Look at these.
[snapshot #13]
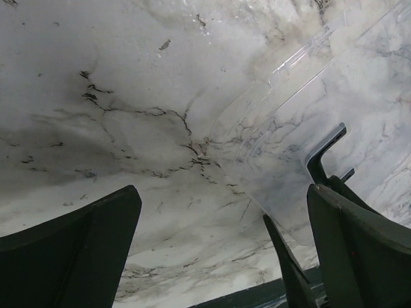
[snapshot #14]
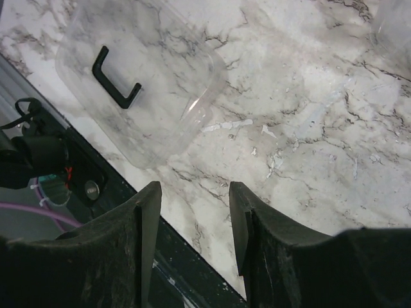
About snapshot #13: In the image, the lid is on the right.
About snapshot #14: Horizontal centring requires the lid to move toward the right.
